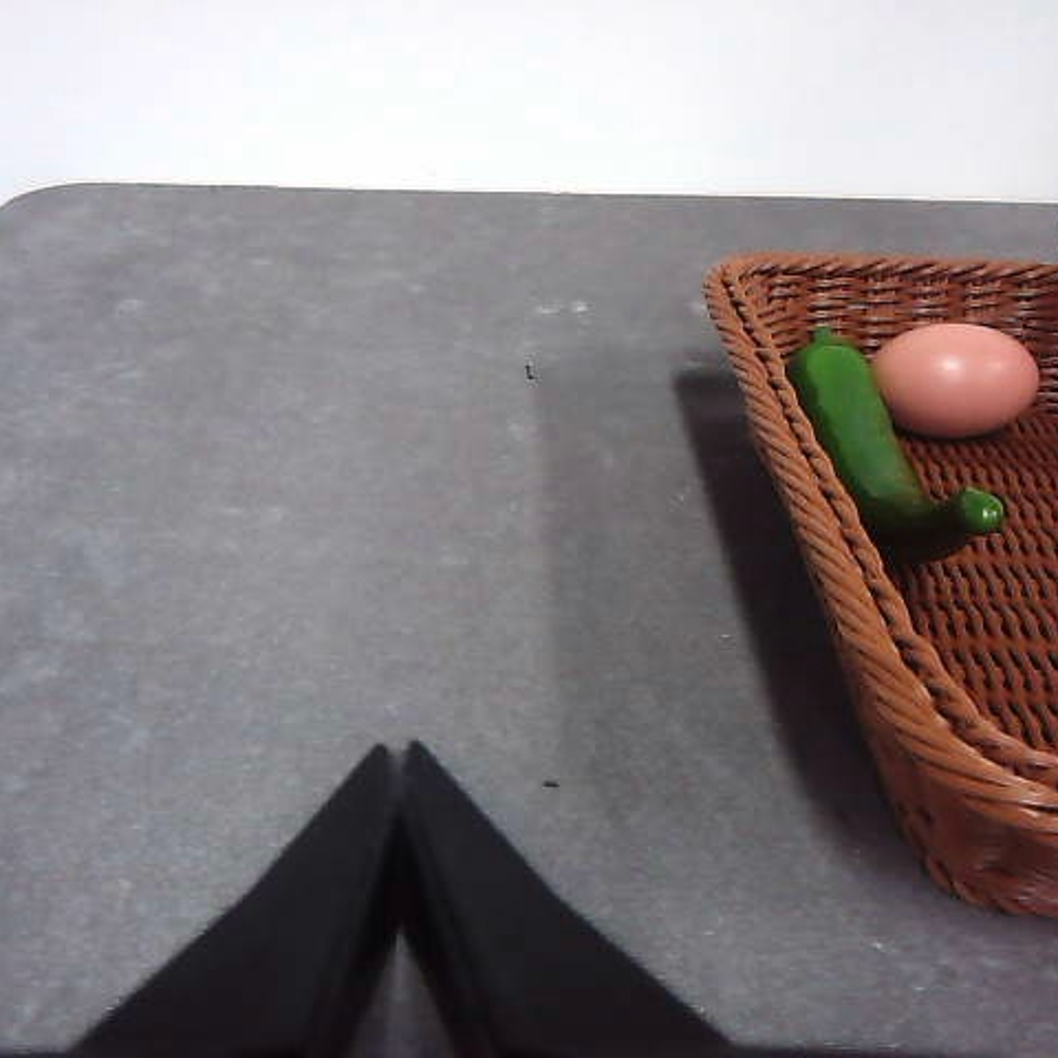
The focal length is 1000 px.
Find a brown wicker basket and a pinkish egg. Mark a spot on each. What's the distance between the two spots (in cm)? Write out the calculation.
Brown wicker basket: pixel (964, 649), depth ≈ 29.7 cm
Pinkish egg: pixel (953, 380), depth ≈ 36.8 cm
Offset in the image plane ≈ 9.7 cm
Depth offset = 36.8 − 29.7 = 7.1 cm
Straight-line distance = √(offset in the image plane² + depth offset²) = √(9.7² + 7.1²) = 12.0 cm
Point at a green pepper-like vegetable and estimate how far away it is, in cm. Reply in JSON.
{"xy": [832, 375], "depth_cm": 36.9}
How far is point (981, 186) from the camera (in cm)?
69.3
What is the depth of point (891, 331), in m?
0.416
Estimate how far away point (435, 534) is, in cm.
36.2
